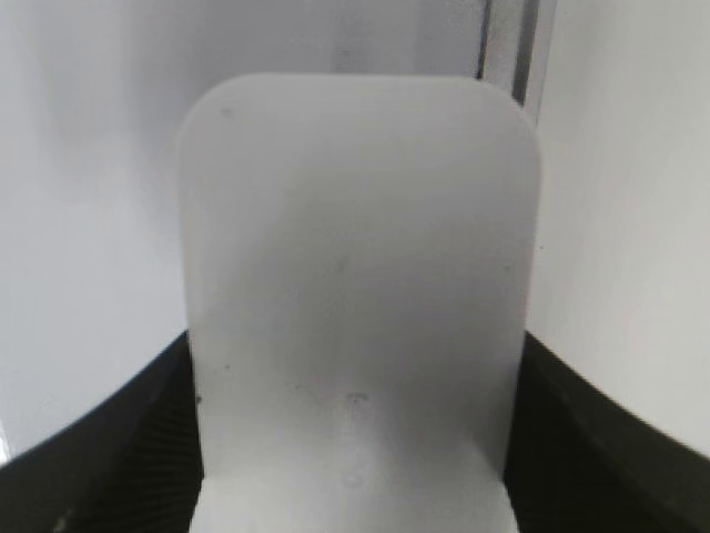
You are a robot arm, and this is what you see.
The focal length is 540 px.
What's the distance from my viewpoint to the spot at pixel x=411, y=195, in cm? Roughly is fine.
about 9 cm
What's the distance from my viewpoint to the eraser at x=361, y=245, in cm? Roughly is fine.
about 9 cm
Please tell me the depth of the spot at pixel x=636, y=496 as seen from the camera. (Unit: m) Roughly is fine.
about 0.06 m
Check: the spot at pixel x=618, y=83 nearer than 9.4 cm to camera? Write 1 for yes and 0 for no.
0
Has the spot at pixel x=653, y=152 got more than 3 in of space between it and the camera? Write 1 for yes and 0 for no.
1
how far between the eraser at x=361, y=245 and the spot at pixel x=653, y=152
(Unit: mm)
about 128 mm
